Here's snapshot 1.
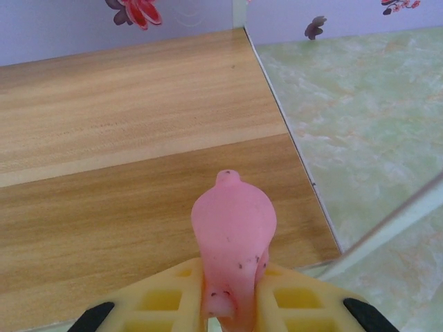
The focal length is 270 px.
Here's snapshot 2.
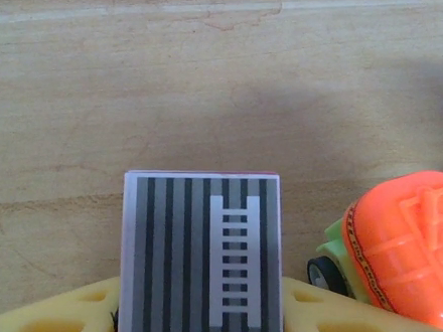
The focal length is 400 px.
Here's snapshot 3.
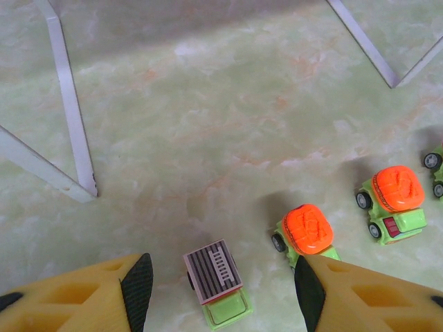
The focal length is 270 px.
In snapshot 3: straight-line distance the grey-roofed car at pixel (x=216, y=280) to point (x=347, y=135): 0.162m
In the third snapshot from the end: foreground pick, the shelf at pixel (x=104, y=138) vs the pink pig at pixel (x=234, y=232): the pink pig
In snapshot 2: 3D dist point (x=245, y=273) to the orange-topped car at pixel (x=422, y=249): 0.033m
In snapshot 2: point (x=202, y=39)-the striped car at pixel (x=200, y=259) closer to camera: the striped car at pixel (x=200, y=259)
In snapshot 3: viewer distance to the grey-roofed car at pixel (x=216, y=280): 0.153m
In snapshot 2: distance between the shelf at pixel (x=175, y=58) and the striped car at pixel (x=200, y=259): 0.083m
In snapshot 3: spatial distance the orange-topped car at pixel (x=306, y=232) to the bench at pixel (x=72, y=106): 0.215m
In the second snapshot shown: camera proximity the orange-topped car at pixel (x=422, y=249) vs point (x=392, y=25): the orange-topped car at pixel (x=422, y=249)
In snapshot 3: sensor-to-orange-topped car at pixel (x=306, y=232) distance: 0.164m
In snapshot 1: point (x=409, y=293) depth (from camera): 0.262m
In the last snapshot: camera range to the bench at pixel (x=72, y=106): 0.235m
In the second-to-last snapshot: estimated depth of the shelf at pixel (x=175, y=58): 0.131m
